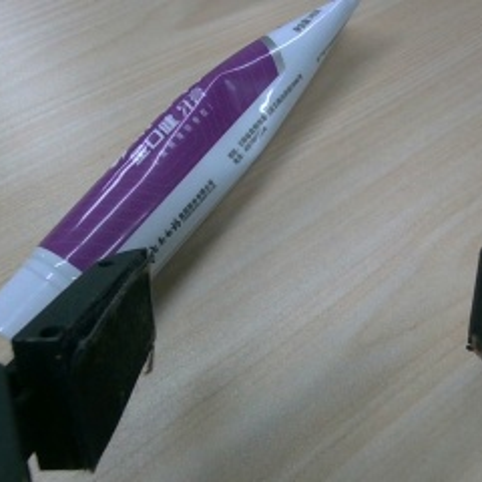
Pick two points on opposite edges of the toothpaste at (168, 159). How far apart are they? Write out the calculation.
Actual size ≈ 3.1 cm
Edge pixels: (143, 135), (216, 204)
Size in pixels = √((216 - 143)² + (204 - 135)²) = 100 px
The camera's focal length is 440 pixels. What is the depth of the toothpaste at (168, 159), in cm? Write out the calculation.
Depth = focal length · actual size / size in pixels = 440 · 3.1 / 100 = 13.6 cm
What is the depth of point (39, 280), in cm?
11.7
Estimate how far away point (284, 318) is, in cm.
13.5
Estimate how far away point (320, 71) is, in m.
0.199
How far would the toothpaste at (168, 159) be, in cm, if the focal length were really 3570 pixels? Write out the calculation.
Depth = focal length · actual size / size in pixels = 3570 · 3.1 / 100 = 110.7 cm
